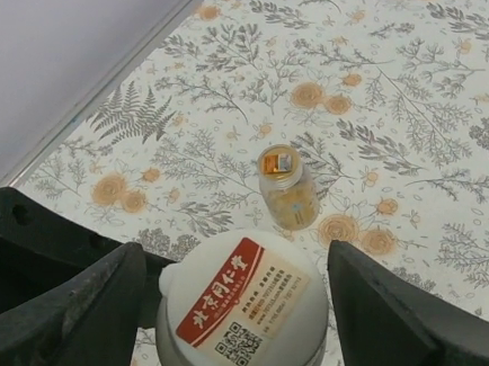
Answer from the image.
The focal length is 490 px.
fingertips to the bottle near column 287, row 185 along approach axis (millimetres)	203
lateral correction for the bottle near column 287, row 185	right
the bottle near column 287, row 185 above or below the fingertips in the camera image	above
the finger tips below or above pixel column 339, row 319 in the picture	above
